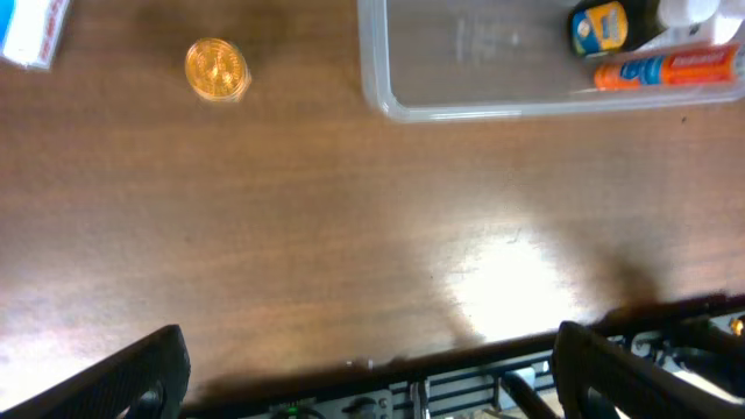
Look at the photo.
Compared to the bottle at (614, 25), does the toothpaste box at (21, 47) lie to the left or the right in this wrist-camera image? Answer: left
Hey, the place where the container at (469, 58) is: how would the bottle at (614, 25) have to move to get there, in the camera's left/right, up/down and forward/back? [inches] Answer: left 4.4, down 0.6, forward 1.5
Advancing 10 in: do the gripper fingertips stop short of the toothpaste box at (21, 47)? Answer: No
